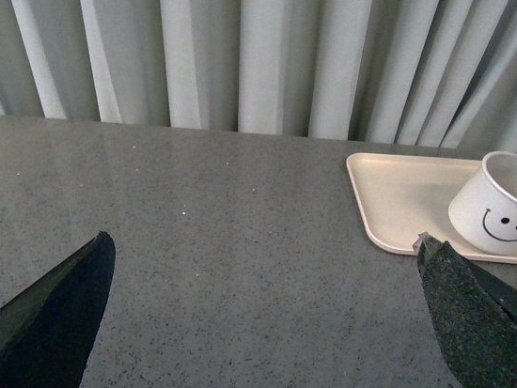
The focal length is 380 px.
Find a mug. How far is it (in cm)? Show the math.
Pixel: (489, 211)
Edge pixels: (489, 153), (489, 252)
Apparent size = 252 - 153 = 99 px
Physical size ≈ 11.6 cm
Depth = focal length · physical size / apparent size = 380 · 11.6 / 99 = 44.5 cm
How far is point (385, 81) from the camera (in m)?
0.622
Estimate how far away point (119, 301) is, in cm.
37.2
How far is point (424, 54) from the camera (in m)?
0.587
